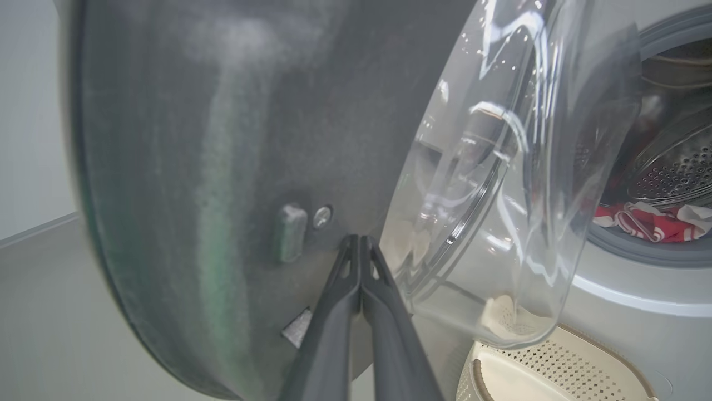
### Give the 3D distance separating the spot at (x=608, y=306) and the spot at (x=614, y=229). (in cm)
13.2 centimeters

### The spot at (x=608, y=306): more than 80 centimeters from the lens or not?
No

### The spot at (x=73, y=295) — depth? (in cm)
40.5 centimeters

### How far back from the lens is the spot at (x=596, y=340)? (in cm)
44.7 centimeters

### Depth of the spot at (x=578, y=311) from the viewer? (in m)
0.457 meters

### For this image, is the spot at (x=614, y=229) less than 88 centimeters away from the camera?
Yes

